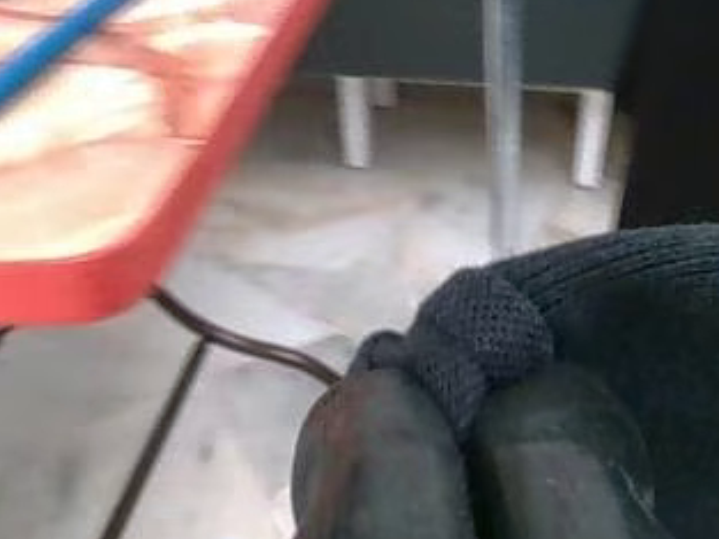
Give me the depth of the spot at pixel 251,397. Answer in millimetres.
approx. 1188 mm

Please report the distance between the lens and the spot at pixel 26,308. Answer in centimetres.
approx. 18.9 cm

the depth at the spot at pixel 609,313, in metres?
approx. 0.095 m

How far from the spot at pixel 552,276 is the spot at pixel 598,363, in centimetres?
approx. 1.0 cm

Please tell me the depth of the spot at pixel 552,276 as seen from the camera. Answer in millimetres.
approx. 97 mm

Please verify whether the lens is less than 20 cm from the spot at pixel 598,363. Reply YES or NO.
YES

